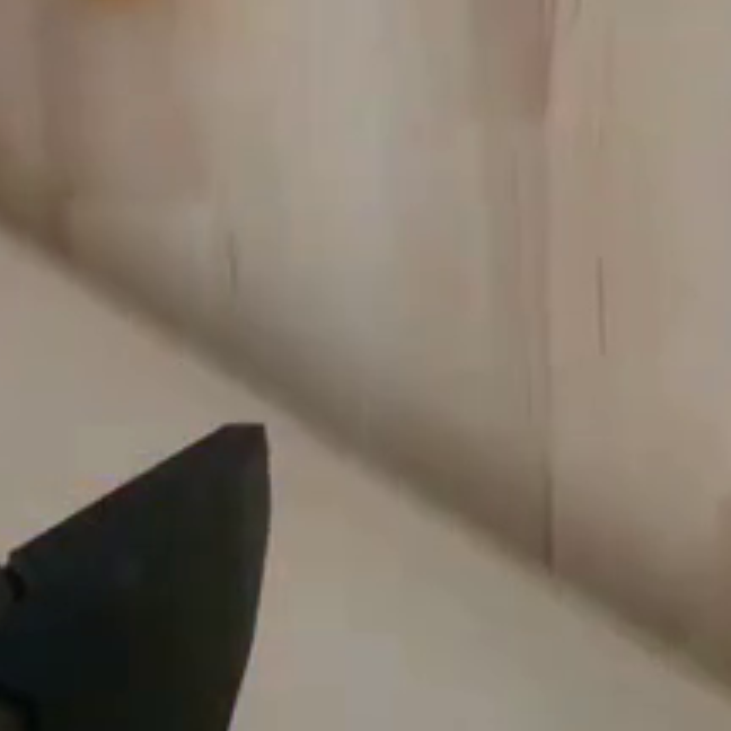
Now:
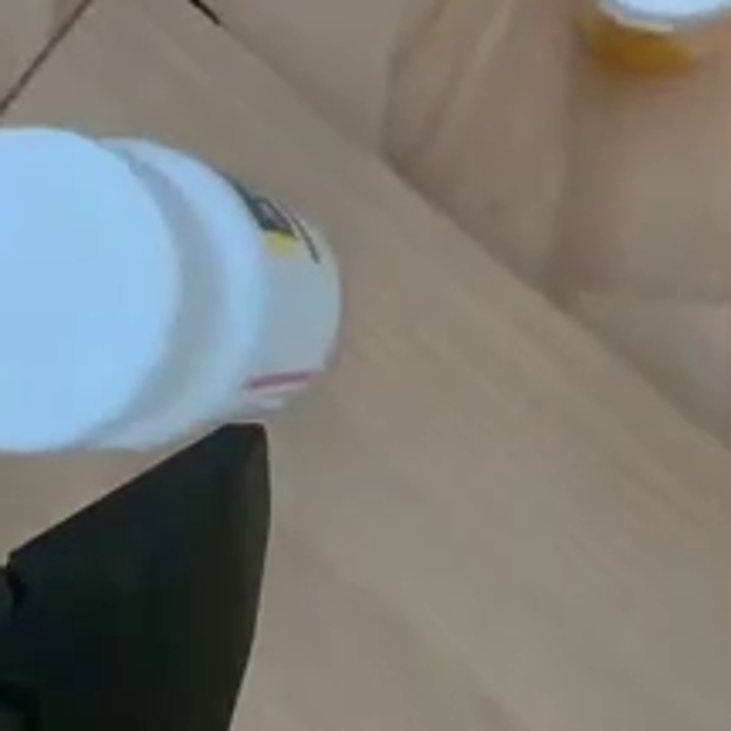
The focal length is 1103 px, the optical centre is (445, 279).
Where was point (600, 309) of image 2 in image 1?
[96, 214]
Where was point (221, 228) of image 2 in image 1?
out of view
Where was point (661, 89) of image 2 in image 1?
[120, 7]
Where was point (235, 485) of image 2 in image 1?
on the gripper
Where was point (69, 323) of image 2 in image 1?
out of view
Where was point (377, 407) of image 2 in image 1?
out of view
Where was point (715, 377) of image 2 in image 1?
[203, 261]
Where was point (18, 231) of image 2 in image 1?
out of view
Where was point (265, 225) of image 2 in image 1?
out of view
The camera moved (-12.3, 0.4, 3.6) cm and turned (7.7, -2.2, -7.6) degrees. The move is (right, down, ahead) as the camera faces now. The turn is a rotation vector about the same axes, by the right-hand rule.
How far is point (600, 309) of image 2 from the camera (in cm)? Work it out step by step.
In image 1: (96, 214)
Lens distortion: small
With the camera's turn undone = (96, 214) rotated by (-7.7, 2.2, 7.6) degrees = (144, 320)
Disparity in x = 144 - 600 = -456 px
Pixels from centre = 144 - 445 = -301 px
Depth = (focal length * move right - pixels from centre * move ahead) / disparity = (1103 * (-12.3) - (-301) * 3.6) / (-456) = (-13566.9 - (-1083.6)) / (-456) = -12483.3 / (-456) = 27.4 cm
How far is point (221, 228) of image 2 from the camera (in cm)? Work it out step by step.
In image 1: out of view, so can't triangulate
Depth by eye ≈ 16.3 cm
